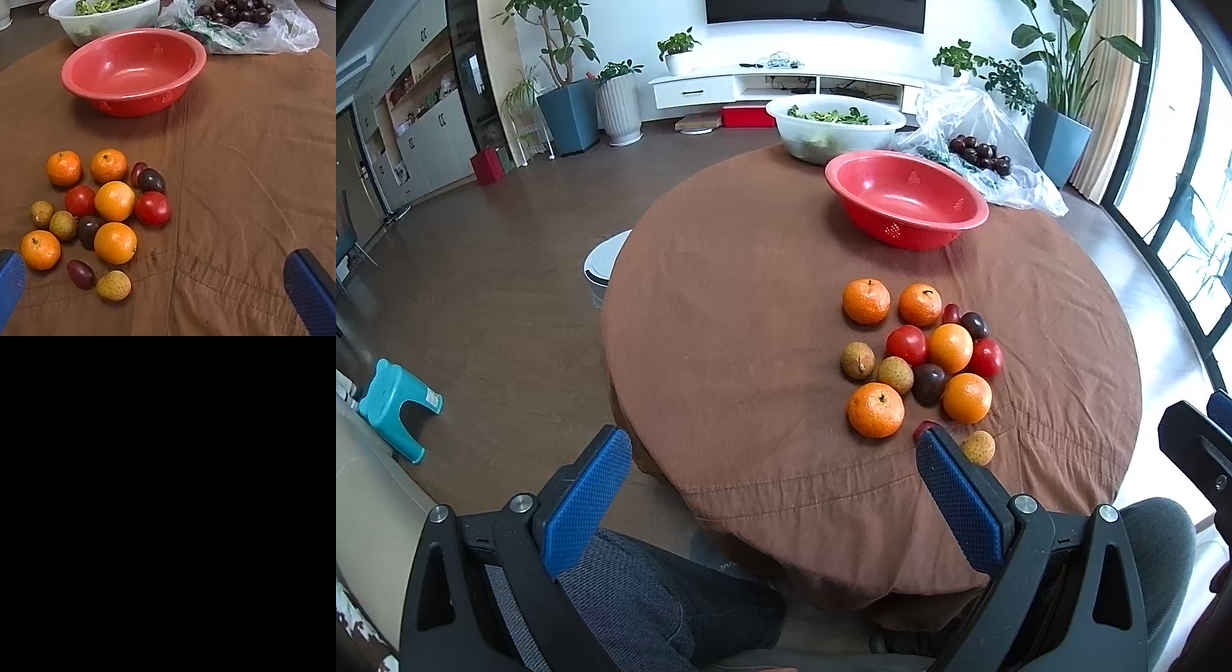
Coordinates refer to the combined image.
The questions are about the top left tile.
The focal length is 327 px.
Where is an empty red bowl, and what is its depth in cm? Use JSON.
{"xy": [134, 70], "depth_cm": 50.0}
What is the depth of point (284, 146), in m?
0.355
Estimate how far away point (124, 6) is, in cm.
58.4
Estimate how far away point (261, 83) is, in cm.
44.9
